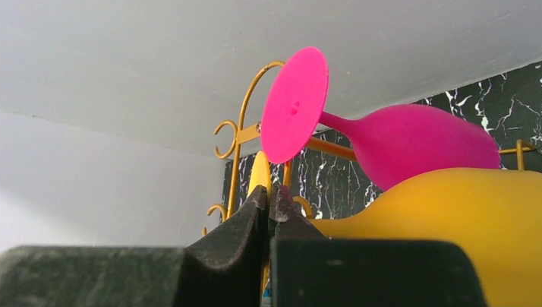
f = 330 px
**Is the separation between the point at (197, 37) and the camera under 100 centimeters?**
Yes.

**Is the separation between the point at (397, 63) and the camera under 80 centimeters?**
Yes.

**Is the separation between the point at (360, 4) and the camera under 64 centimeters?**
Yes.

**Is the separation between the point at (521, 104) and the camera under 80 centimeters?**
Yes.

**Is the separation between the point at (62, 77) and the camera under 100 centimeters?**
Yes.

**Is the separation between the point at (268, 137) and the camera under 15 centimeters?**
No.

